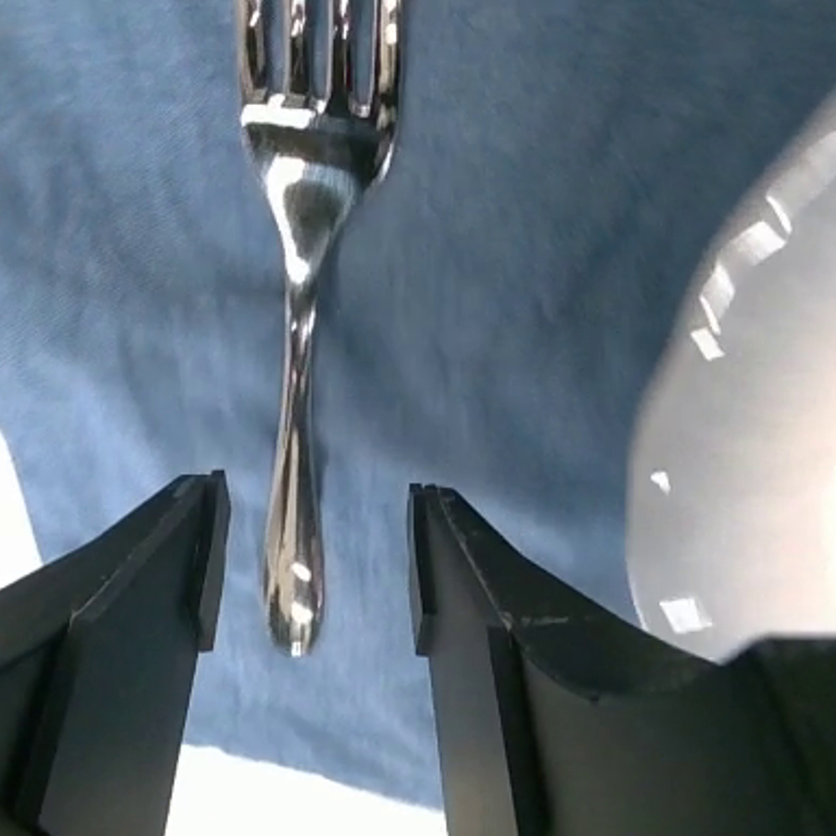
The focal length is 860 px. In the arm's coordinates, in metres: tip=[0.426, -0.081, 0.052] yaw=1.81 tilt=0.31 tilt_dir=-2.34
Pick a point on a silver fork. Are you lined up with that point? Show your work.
Silver fork: at (318, 144)
Going straight down, the gripper lands at: (342, 402)
Gap right in the image ≈ -0.003 m
Gap up in the image ≈ 0.053 m
Image right, in the arm's axes = (cos(yaw), sin(yaw)) = (cos(1.81), sin(1.81)) = (-0.237, 0.972)
Image up, in the arm's axes = (-sin(yaw), cos(yaw)) = (-0.972, -0.237)
Move = gap right × image right + gap up × image up = -0.003 × (-0.237, 0.972) + 0.053 × (-0.972, -0.237) = (-0.051, -0.015) m
Target = tip + move = (0.426, -0.081) + (-0.051, -0.015) = (0.375, -0.096) m
Length of the move = √((-0.051)² + (-0.015)²) = 0.053 m
Lined up (within 0.02 m)? 0.053 ≥ 0.02, so no
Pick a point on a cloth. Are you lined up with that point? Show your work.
Cloth: at (623, 38)
Going straight down, the gripper lands at: (342, 402)
Gap right in the image ≈ 0.041 m
Gap up in the image ≈ 0.072 m
Image right, in the arm's axes = (cos(yaw), sin(yaw)) = (cos(1.81), sin(1.81)) = (-0.237, 0.972)
Image up, in the arm's axes = (-sin(yaw), cos(yaw)) = (-0.972, -0.237)
Move = gap right × image right + gap up × image up = 0.041 × (-0.237, 0.972) + 0.072 × (-0.972, -0.237) = (-0.080, 0.023) m
Target = tip + move = (0.426, -0.081) + (-0.080, 0.023) = (0.346, -0.058) m
Length of the move = √((-0.080)² + 0.023²) = 0.083 m
Lined up (within 0.02 m)? 0.083 ≥ 0.02, so no
